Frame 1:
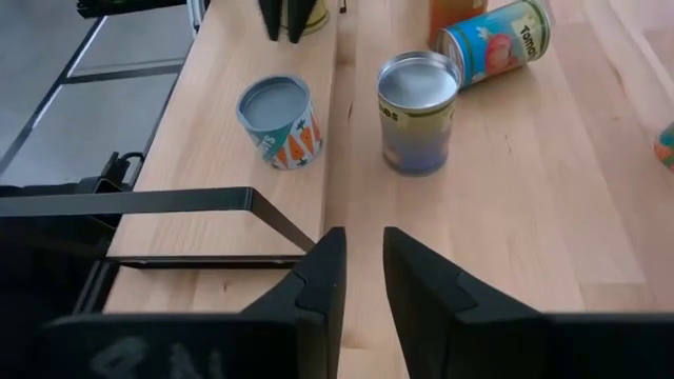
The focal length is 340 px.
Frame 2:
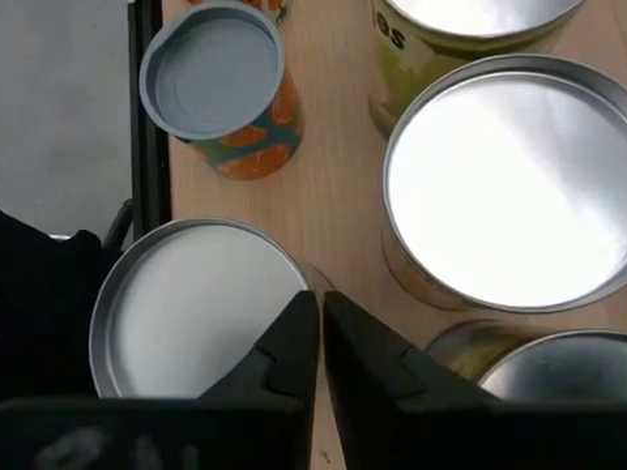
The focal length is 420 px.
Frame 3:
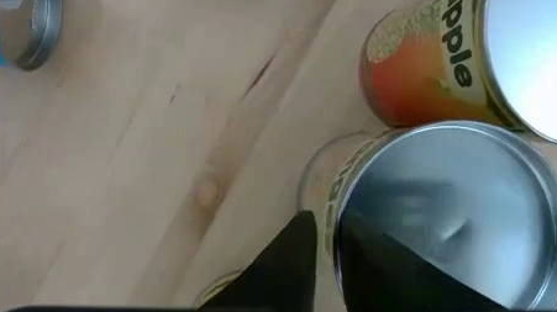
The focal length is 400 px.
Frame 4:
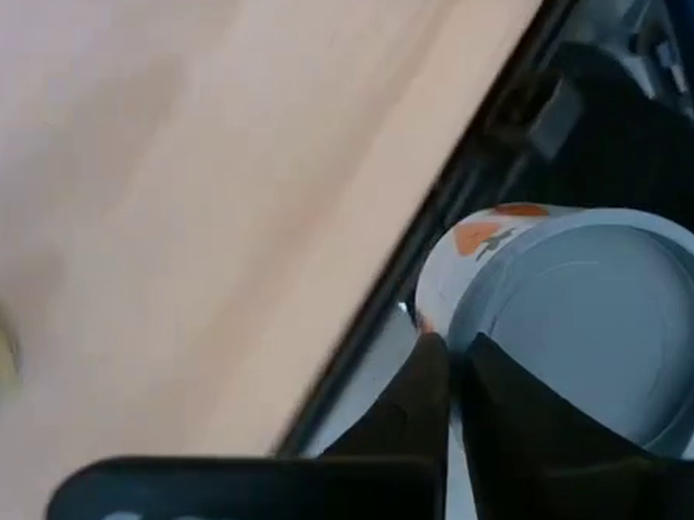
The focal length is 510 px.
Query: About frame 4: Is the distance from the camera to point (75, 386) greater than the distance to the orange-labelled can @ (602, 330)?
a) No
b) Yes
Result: b
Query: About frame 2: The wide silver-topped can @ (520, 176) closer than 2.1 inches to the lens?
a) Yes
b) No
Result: b
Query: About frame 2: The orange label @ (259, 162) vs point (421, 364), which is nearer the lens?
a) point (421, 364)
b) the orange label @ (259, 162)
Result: a
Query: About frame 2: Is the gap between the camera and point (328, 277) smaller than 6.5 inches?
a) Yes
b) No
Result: b
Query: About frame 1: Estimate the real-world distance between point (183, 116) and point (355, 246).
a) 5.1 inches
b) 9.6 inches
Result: b
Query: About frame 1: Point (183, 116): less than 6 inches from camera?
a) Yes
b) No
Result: b
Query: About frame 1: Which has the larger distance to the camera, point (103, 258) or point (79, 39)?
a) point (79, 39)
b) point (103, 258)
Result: a
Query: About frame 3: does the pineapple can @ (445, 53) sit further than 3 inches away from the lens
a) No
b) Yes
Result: b
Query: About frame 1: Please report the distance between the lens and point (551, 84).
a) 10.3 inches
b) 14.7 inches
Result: b
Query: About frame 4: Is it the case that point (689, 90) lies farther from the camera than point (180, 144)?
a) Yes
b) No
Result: a
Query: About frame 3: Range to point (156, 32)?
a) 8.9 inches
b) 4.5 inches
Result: a
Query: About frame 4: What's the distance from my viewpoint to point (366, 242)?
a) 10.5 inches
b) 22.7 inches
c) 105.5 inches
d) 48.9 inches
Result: a
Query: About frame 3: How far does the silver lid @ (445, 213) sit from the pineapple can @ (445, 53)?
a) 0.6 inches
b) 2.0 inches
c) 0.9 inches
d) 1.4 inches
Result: b
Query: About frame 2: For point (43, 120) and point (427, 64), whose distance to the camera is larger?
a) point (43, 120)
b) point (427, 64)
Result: a
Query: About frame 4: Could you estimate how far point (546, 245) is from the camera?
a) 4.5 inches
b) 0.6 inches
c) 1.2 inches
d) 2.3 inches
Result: a
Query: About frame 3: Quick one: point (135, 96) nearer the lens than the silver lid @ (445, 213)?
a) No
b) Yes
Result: a
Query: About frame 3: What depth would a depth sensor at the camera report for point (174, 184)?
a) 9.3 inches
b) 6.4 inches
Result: a
